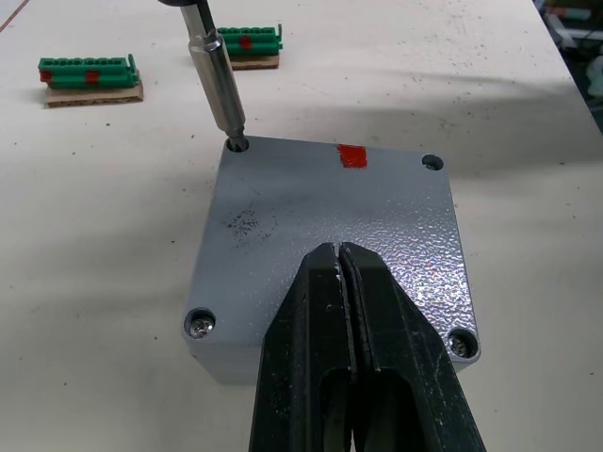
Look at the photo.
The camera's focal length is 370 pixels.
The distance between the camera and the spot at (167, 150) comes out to 190 millimetres.
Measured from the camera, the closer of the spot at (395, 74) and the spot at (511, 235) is the spot at (511, 235).
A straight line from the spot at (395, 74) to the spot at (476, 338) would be 197 millimetres long.
